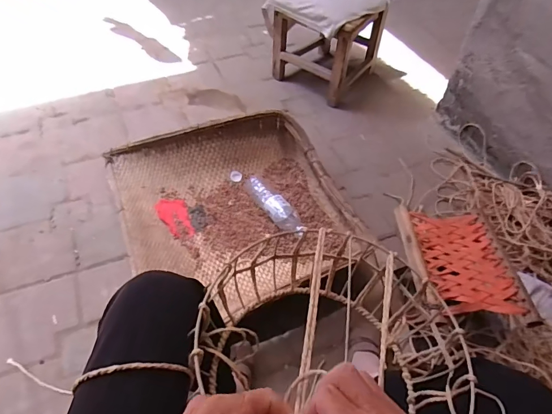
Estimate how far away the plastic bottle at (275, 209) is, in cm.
111.3
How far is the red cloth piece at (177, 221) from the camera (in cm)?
109.5
